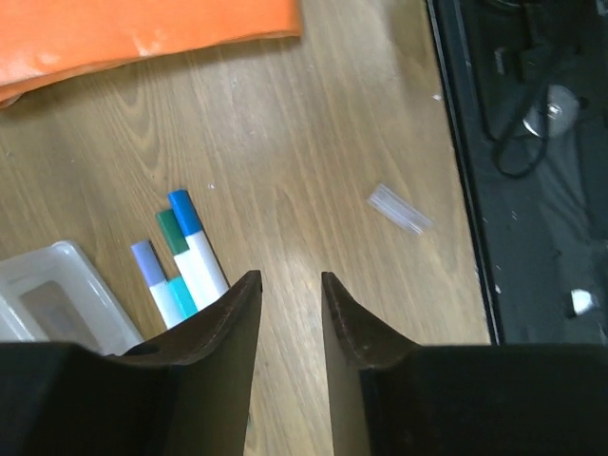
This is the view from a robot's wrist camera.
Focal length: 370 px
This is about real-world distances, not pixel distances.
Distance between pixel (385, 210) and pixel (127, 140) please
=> It comes to 0.175 metres.
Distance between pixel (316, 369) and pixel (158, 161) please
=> It comes to 0.180 metres.
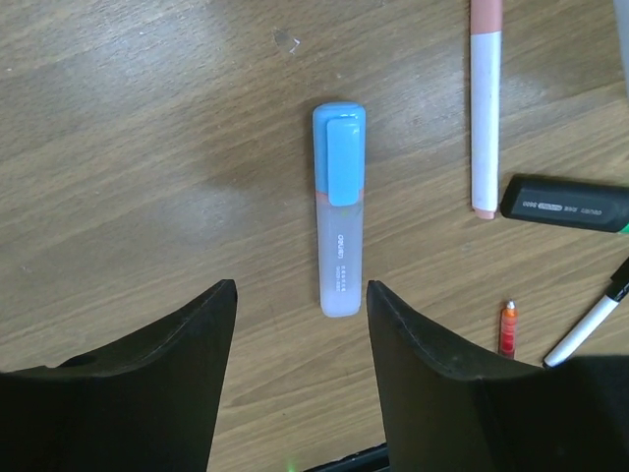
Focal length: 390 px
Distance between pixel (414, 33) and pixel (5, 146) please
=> It comes to 0.184 metres.
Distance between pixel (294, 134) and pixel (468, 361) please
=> It comes to 0.136 metres.
